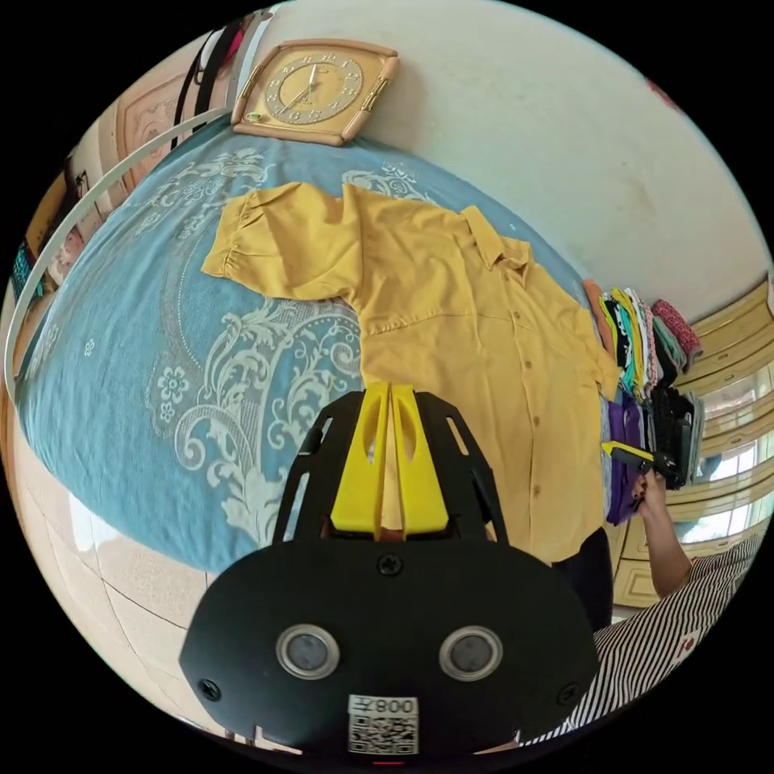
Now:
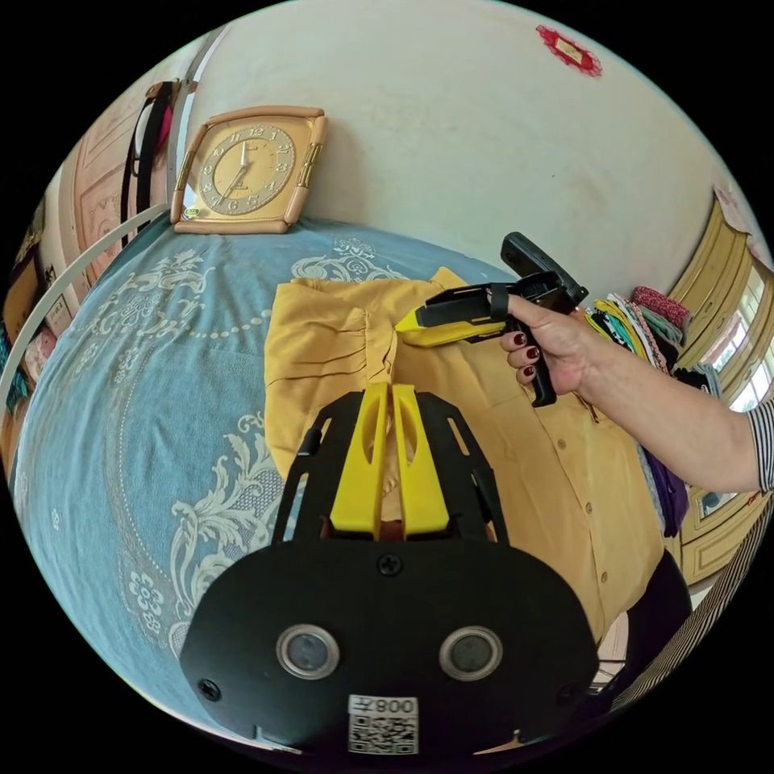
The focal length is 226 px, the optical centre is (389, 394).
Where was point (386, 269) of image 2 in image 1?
[423, 195]
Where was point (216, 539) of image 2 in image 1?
[253, 339]
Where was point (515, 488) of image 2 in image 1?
[478, 375]
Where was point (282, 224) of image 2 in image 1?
[339, 139]
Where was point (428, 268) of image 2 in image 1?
[461, 204]
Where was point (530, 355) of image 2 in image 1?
moved
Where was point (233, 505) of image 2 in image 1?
[273, 318]
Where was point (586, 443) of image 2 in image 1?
[553, 382]
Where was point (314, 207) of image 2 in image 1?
[372, 130]
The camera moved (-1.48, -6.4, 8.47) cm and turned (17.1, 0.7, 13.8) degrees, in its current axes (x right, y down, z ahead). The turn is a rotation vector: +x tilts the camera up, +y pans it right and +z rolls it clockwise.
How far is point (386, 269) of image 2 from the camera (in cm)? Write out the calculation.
Match in image 1: (423, 195)
Lens distortion: too large to triangulate
Estimated depth ≈ 38.5 cm
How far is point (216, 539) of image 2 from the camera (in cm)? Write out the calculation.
Match in image 1: (253, 339)
Lens distortion: too large to triangulate
Estimated depth ≈ 11.1 cm
